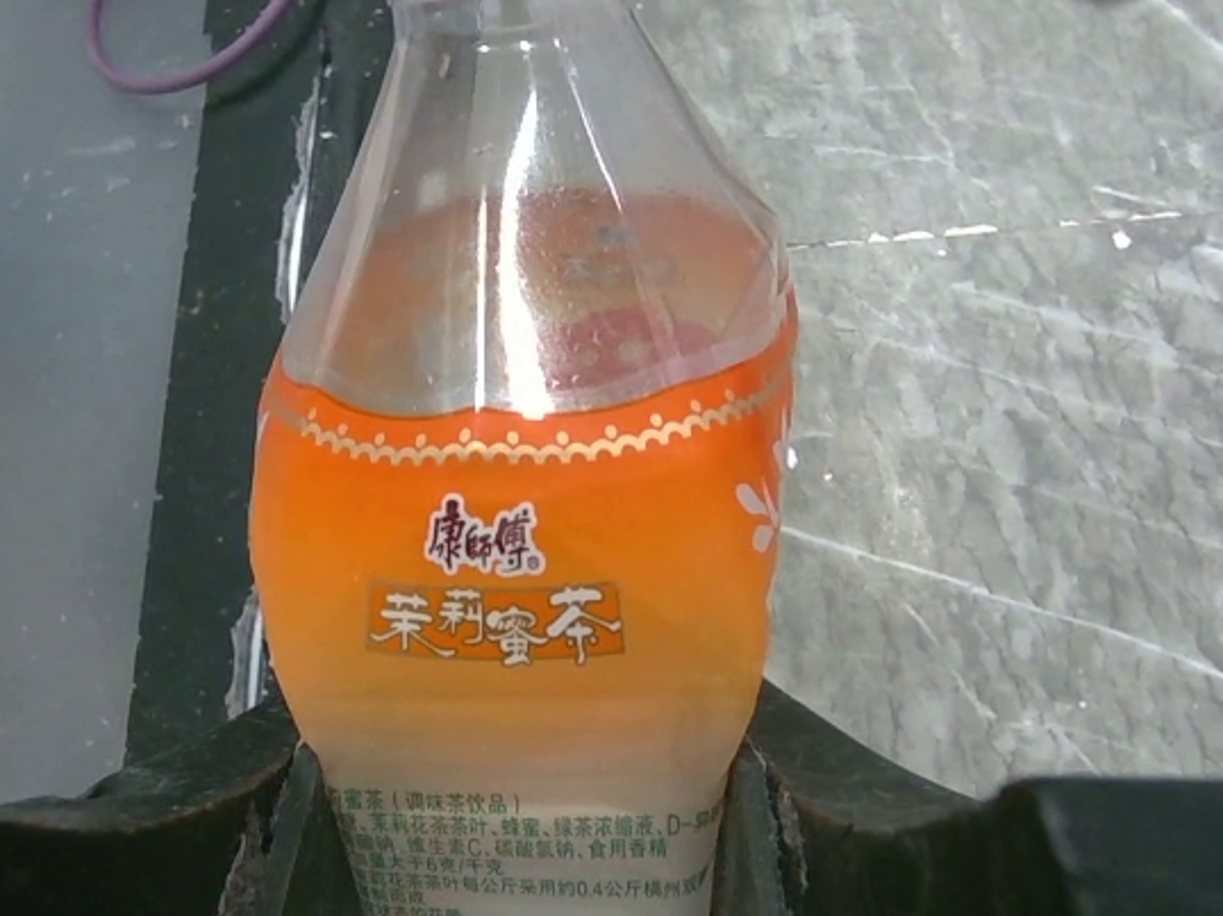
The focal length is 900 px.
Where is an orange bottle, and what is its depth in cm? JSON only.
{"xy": [521, 442], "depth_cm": 7.8}
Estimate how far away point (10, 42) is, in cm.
44.6
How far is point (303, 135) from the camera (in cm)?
39.4
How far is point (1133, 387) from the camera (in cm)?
30.5
